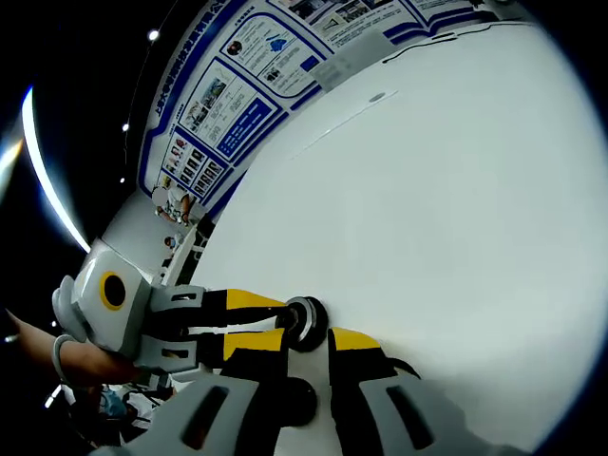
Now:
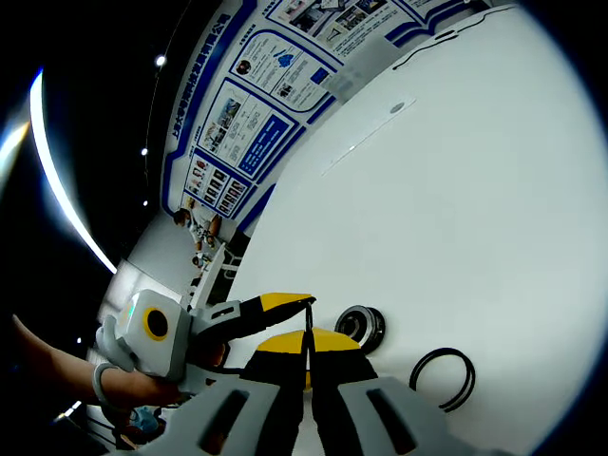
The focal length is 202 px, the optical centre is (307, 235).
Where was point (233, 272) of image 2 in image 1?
[200, 253]
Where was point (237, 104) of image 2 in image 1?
[223, 85]
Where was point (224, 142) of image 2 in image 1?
[205, 122]
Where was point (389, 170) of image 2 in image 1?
[357, 156]
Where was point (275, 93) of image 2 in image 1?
[262, 76]
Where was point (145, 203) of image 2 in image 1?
[122, 181]
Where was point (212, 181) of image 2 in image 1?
[189, 161]
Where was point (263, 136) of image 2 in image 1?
[245, 118]
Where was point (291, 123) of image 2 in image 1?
[274, 108]
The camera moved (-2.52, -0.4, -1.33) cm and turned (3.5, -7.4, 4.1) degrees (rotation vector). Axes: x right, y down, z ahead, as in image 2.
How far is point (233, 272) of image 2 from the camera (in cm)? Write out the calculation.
Match in image 1: (200, 253)
Lens distortion: too large to triangulate
Estimated depth ≈ 209.3 cm
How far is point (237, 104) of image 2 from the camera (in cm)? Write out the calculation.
Match in image 1: (223, 85)
Lens distortion: too large to triangulate
Estimated depth ≈ 188.1 cm
